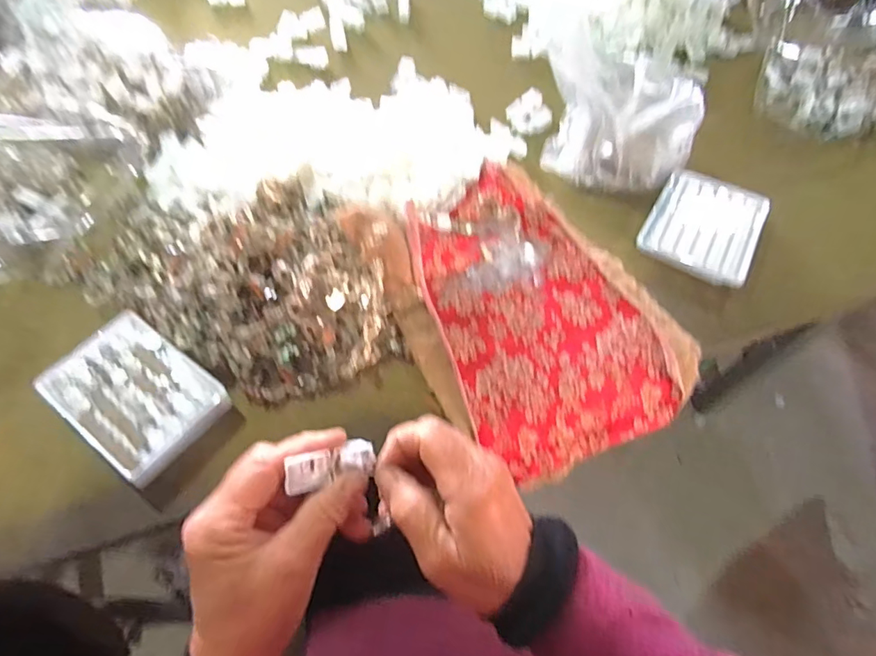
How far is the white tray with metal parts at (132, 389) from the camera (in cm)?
42.8
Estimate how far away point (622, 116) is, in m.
0.509
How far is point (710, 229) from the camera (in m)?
0.540
